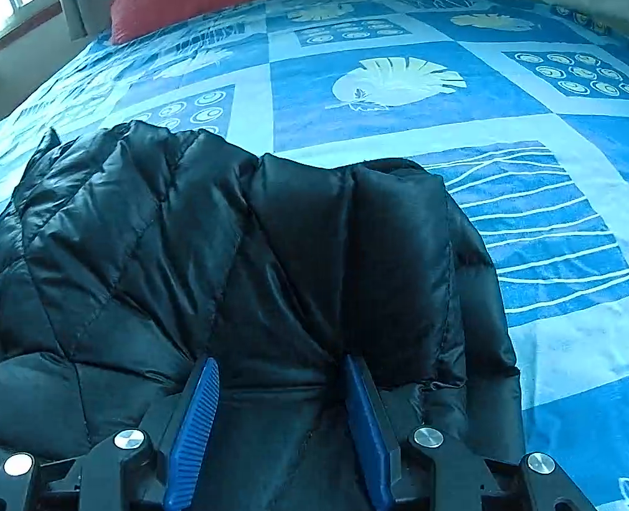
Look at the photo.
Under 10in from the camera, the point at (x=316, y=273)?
yep

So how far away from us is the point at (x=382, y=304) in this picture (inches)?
around 4.6in

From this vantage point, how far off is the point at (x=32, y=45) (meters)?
around 1.366m

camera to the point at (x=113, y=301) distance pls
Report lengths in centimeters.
around 11.9cm

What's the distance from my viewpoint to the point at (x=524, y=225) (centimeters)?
around 19.8cm

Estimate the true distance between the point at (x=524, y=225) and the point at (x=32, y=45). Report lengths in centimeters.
around 224.1cm

